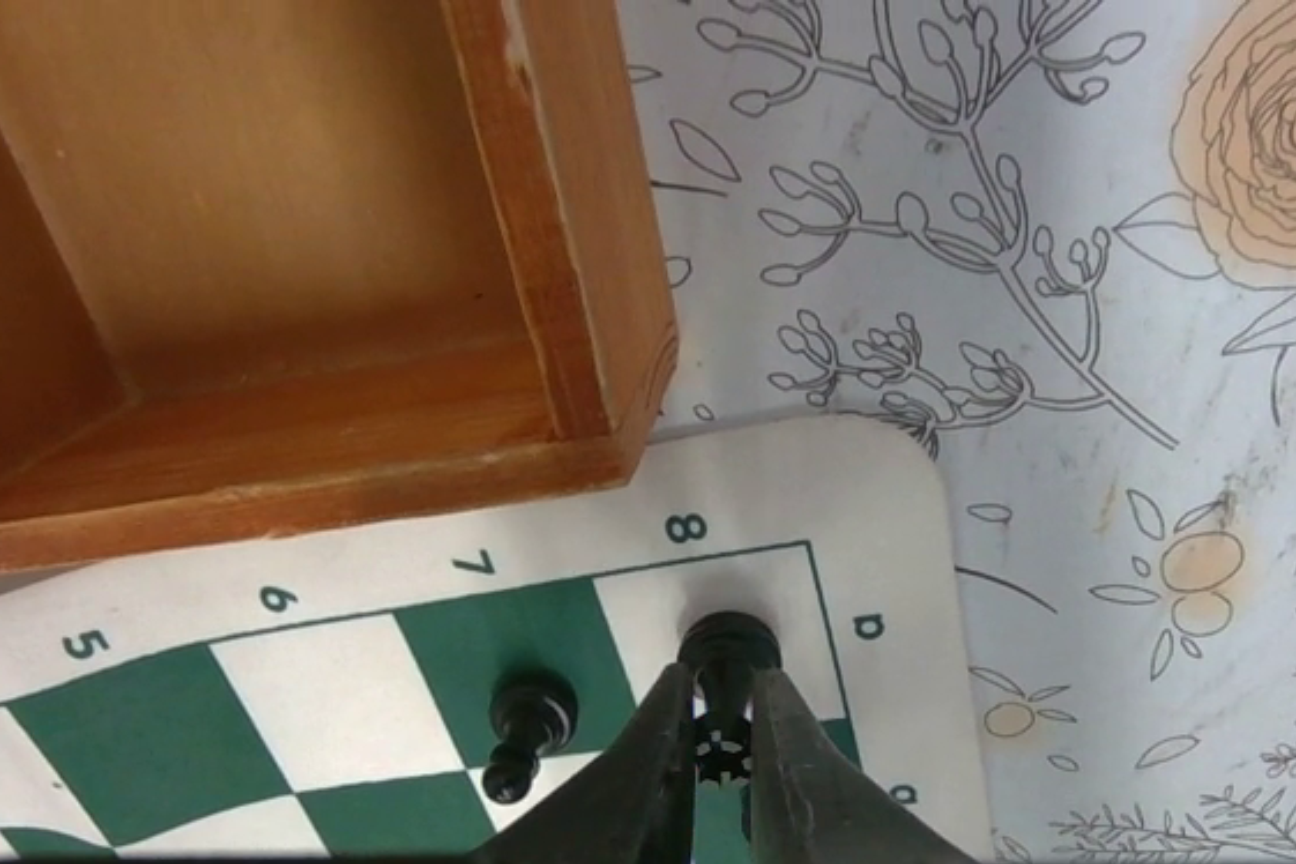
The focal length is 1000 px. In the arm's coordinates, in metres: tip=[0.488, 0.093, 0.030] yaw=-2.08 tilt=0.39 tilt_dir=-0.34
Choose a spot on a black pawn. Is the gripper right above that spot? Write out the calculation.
Black pawn: at (537, 710)
Where the gripper would land: (737, 618)
Error right in the image ≈ -0.035 m
Error up in the image ≈ -0.019 m
Image right, in the arm's axes = (cos(yaw), sin(yaw)) = (cos(-2.08), sin(-2.08)) = (-0.487, -0.873)
Image up, in the arm's axes = (-sin(yaw), cos(yaw)) = (0.873, -0.487)
Move = error right × image right + error up × image up = -0.035 × (-0.487, -0.873) + (-0.019) × (0.873, -0.487) = (0.000, 0.040) m
Goal = tip + move = (0.488, 0.093) + (0.000, 0.040) = (0.488, 0.133) m
Distance to move = √(0.000² + 0.040²) = 0.040 m
Lined up (within 0.02 m)? 0.040 ≥ 0.02, so no
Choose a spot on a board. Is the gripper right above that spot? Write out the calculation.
Board: at (222, 698)
Where the gripper would land: (737, 618)
Error right in the image ≈ -0.097 m
Error up in the image ≈ -0.022 m
Image right, in the arm's axes = (cos(yaw), sin(yaw)) = (cos(-2.08), sin(-2.08)) = (-0.487, -0.873)
Image up, in the arm's axes = (-sin(yaw), cos(yaw)) = (0.873, -0.487)
Move = error right × image right + error up × image up = -0.097 × (-0.487, -0.873) + (-0.022) × (0.873, -0.487) = (0.028, 0.095) m
Goal = tip + move = (0.488, 0.093) + (0.028, 0.095) = (0.516, 0.188) m
Distance to move = √(0.028² + 0.095²) = 0.099 m
Lined up (within 0.02 m)? 0.099 ≥ 0.02, so no
